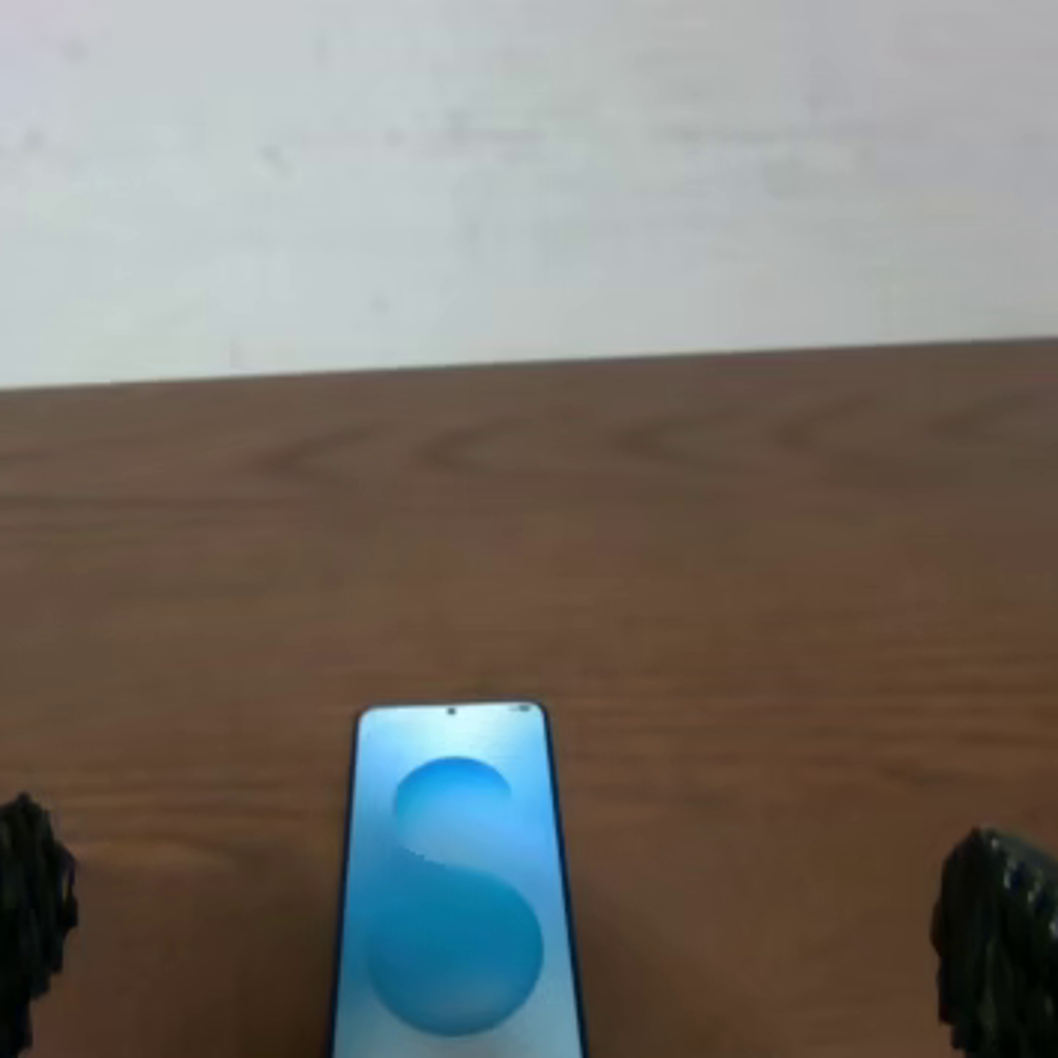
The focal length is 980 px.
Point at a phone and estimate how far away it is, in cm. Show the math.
Pixel: (455, 966)
Endpoints: (345, 889), (566, 889)
Apparent size = 566 - 345 = 221 px
Real size ≈ 7.2 cm
Depth = focal length × real size / apparent size = 980 × 7.2 / 221 = 31.9 cm
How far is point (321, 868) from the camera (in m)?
0.329
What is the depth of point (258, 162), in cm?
52.8
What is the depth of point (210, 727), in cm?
37.7
